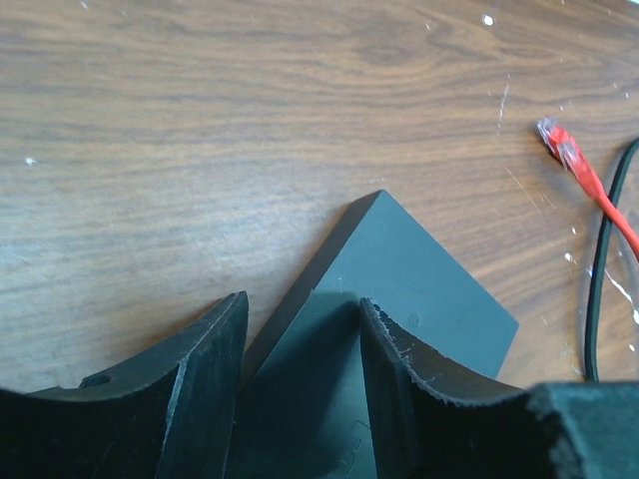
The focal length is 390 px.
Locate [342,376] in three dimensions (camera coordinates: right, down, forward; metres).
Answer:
(0.006, 0.050, 0.145)

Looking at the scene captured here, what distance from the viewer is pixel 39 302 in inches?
5.07

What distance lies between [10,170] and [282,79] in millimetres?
110

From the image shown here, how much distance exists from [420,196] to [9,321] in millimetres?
179

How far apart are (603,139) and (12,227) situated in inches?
14.01

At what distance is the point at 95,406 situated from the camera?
0.05 m

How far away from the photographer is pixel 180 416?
0.07 m

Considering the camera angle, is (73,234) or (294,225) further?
(294,225)

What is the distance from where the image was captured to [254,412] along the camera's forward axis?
0.426 feet

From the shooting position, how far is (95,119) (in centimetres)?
14.2

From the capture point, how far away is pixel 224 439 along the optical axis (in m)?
0.11

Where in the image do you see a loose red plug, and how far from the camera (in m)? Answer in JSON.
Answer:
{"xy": [559, 147], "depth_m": 0.255}

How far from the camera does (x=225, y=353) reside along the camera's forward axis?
110 mm

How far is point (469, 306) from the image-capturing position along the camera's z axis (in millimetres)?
177

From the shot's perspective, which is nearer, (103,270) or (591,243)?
(103,270)

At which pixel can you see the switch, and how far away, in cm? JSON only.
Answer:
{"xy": [419, 289], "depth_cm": 16.4}

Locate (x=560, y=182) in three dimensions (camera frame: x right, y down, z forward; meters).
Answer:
(0.157, -0.040, 0.258)

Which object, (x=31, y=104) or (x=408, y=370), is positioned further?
(x=31, y=104)

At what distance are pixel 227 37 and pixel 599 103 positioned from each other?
0.910ft
